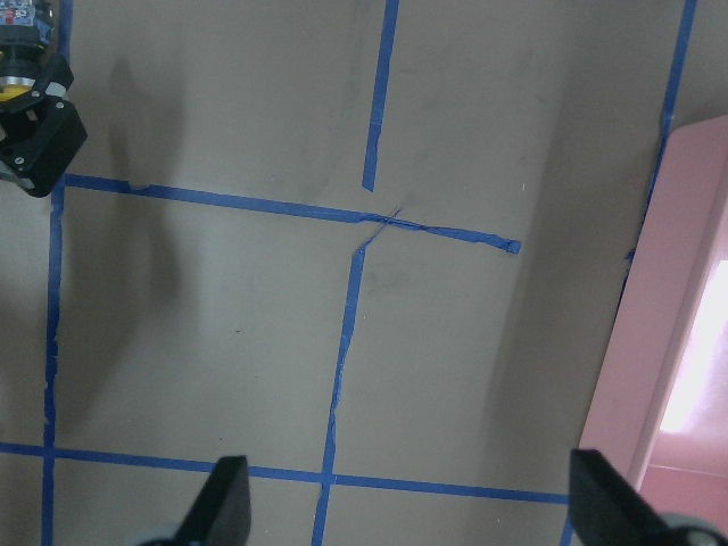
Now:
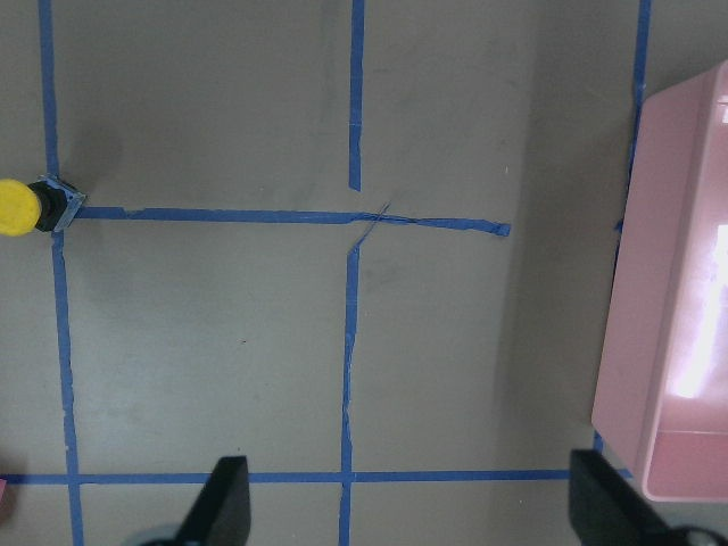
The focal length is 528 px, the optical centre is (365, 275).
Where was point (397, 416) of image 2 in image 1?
[384, 423]
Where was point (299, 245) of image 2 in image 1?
[305, 239]
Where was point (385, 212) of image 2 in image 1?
[395, 215]
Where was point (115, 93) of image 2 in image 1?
[132, 63]
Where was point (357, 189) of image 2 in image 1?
[370, 189]
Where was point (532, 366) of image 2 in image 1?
[526, 387]
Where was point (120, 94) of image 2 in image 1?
[136, 65]
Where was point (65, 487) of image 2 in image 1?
[39, 459]
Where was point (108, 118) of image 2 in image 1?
[122, 88]
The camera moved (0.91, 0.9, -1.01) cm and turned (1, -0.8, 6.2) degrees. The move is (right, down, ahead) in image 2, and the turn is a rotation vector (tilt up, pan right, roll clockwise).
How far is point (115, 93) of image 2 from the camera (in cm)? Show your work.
Same point in image 1: (132, 63)
Lens distortion: small
With the camera's turn undone = (132, 63) rotated by (-1, 0.8, -6.2) degrees = (121, 100)
Disparity in y = 100 - 93 = 7 px, too small to triangulate
Depth ≈ 41.4 cm
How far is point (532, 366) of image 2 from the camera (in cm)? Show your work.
Same point in image 1: (526, 387)
Lens distortion: small
With the camera's turn undone = (526, 387) rotated by (-1, 0.8, -6.2) degrees = (546, 379)
Disparity in x = 546 - 532 = 14 px
Pixels from centre = 546 - 365 = 181 px
Depth = (focal length * move right - pixels from centre * move ahead) / disparity = (528 * 0.91 - 181 * (-1.01)) / 14 = (480.48 - (-182.81)) / 14 = 663.29 / 14 = 47.4 cm
